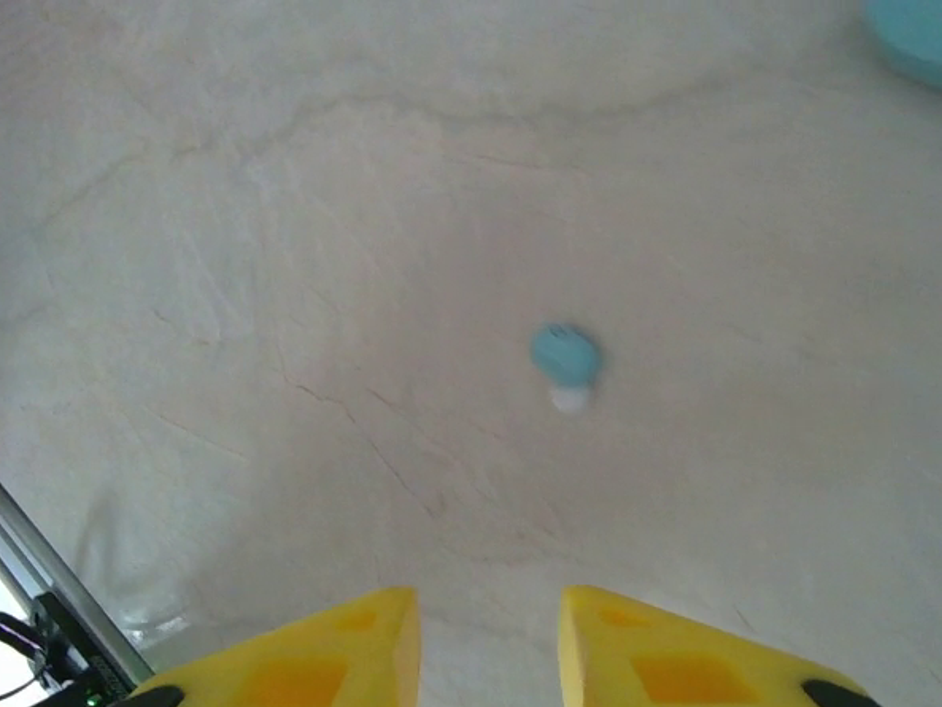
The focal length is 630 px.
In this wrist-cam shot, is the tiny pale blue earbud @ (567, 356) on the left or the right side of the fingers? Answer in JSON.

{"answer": "right"}

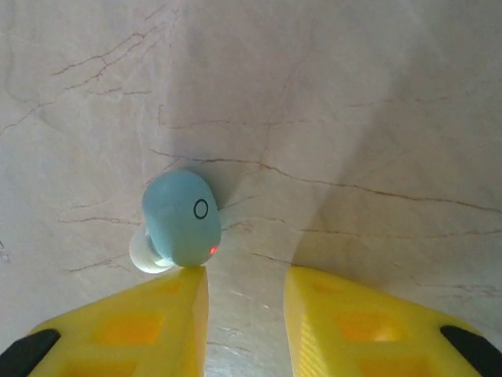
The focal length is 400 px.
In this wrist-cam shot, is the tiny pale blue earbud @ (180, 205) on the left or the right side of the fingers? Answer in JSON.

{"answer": "left"}

